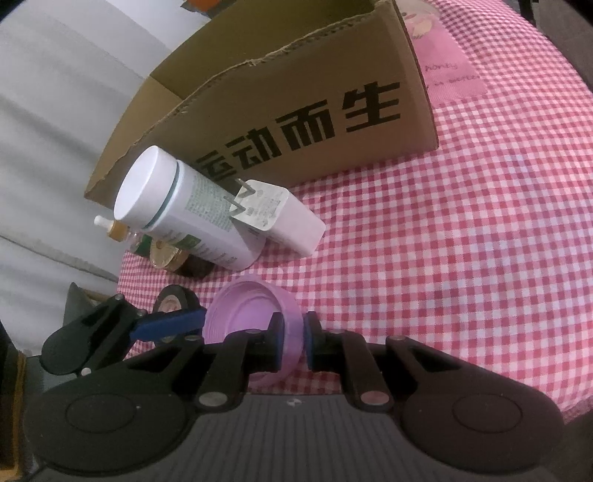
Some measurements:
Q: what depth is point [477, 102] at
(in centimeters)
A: Looks like 14.8 cm.
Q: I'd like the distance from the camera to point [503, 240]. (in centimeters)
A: 12.1 cm.
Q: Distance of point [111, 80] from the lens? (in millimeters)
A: 940 mm.
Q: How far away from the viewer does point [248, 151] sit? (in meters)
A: Looks like 0.173 m.
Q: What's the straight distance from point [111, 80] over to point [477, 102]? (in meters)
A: Just about 1.499 m.
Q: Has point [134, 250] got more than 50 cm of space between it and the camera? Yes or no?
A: No.
